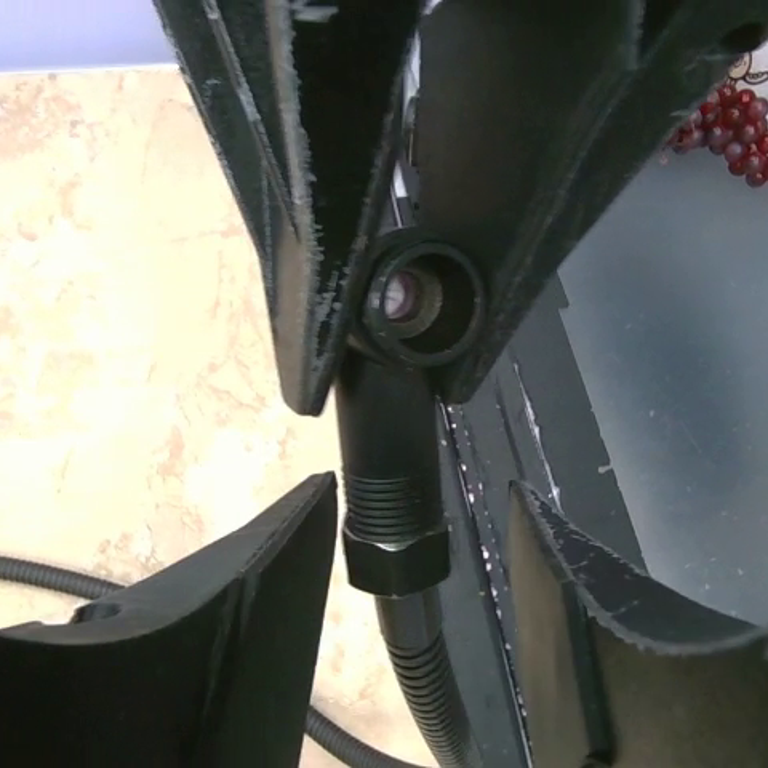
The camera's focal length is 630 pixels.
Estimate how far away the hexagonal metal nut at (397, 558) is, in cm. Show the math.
Real size ≈ 2.1 cm
Opposite edges: (347, 557), (449, 561)
Size in pixels = √((449 − 347)² + (561 − 557)²) = 102 px
Depth = focal length × real size / size in pixels = 630 × 2.1 / 102 = 13.0 cm
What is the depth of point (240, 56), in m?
0.079
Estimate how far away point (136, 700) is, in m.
0.054
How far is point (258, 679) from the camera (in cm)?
8.6
